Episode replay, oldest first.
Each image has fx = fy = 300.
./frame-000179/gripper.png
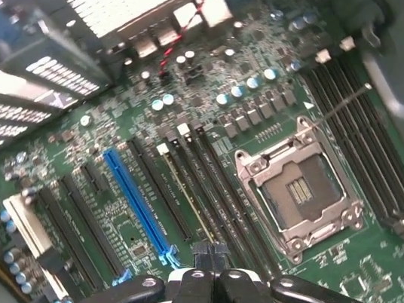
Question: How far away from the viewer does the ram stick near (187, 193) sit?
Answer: Roughly 234 mm from the viewpoint.

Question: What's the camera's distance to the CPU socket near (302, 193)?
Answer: Roughly 238 mm from the viewpoint.

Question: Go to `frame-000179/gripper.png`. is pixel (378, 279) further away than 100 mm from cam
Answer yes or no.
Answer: Yes.

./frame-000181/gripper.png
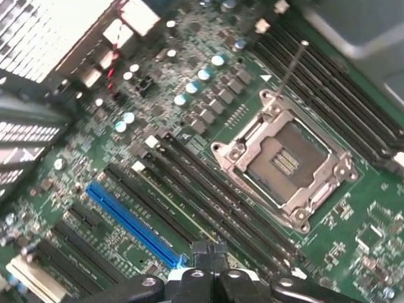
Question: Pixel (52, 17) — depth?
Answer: About 155 mm.

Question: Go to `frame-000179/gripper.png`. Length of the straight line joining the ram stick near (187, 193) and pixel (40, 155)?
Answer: Estimated: 120 mm.

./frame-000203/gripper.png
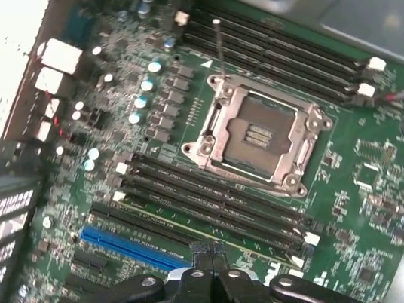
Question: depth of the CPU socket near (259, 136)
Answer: It's roughly 231 mm from the lens.

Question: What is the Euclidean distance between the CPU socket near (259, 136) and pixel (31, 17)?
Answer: About 173 mm, straight-line.

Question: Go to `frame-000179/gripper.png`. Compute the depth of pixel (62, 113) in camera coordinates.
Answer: It's 227 mm away.

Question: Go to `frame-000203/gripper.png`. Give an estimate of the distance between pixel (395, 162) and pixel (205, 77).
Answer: I'd say 164 mm.

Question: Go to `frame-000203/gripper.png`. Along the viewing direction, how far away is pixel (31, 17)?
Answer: Its depth is about 177 mm.

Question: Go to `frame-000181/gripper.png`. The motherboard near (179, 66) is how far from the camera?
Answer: That's 231 mm.

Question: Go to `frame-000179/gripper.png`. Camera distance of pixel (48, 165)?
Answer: I'd estimate 231 mm.

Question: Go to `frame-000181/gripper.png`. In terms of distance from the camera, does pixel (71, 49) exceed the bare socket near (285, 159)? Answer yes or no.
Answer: No.

